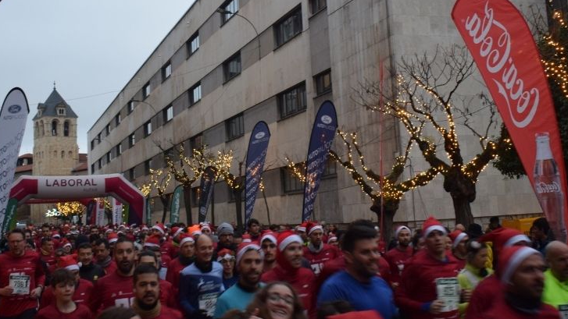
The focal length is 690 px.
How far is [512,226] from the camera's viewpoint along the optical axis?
73.4ft

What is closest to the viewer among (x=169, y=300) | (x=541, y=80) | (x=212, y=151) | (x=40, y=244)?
(x=169, y=300)

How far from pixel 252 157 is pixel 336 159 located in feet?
15.9

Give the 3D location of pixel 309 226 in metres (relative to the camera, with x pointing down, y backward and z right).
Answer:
(1.21, -12.41, 0.45)

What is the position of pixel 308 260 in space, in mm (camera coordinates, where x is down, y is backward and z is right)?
(1498, -10178, 356)

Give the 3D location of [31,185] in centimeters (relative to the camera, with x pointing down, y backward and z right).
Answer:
(102, -2723, -1003)

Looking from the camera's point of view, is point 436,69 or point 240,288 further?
point 436,69

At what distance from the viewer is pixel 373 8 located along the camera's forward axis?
2667 cm

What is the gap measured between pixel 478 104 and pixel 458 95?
1010mm

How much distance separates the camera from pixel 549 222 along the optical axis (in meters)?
8.44

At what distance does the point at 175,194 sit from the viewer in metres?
31.8

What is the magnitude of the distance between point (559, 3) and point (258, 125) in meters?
14.8

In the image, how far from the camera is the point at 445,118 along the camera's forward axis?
25997 millimetres

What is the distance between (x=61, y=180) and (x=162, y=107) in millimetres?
31087

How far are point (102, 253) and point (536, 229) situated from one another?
305 inches

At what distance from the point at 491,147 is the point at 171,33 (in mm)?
41428

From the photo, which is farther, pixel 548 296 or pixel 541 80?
pixel 541 80

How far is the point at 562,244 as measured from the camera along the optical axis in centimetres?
538

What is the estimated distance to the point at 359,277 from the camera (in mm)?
5068

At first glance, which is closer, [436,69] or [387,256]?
[387,256]

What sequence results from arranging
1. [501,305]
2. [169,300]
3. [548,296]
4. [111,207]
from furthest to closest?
[111,207] > [169,300] > [548,296] > [501,305]

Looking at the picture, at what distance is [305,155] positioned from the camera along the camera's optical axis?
104 ft

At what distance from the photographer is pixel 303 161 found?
31.2 meters
